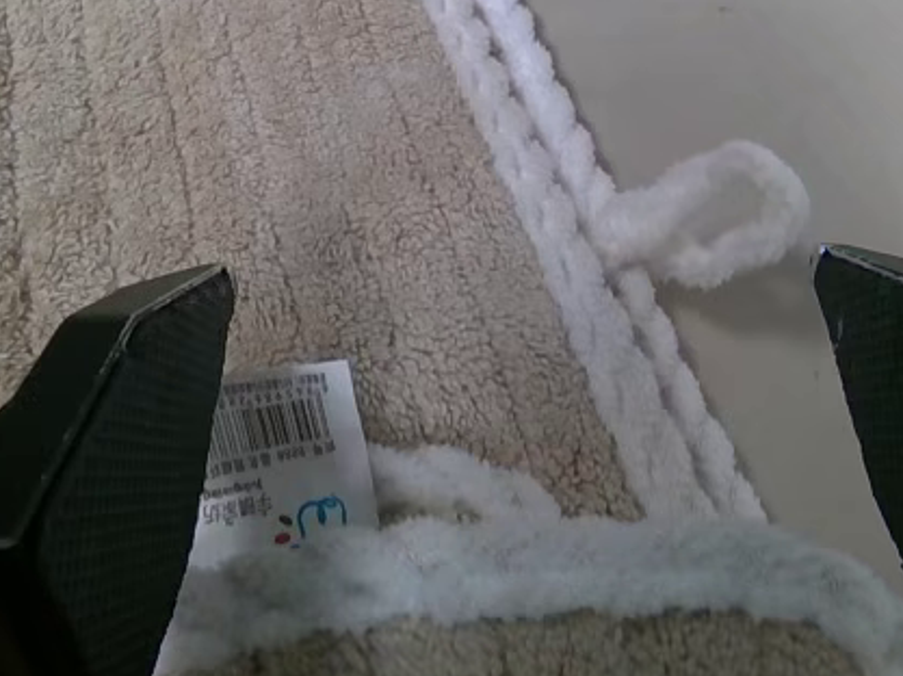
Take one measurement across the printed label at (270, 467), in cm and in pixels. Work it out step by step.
Real size ≈ 2.2 cm
Opposite edges: (253, 374), (286, 547)
Apparent size = √((286 − 253)² + (547 − 374)²) = 176 px
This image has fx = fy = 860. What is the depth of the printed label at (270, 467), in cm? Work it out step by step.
Depth = focal length × real size / apparent size = 860 × 2.2 / 176 = 10.8 cm
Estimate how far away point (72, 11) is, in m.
0.156
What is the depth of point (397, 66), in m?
0.152
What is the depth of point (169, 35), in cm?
15.3
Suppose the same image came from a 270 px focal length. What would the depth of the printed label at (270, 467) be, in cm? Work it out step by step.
Depth = focal length × real size / apparent size = 270 × 2.2 / 176 = 3.4 cm
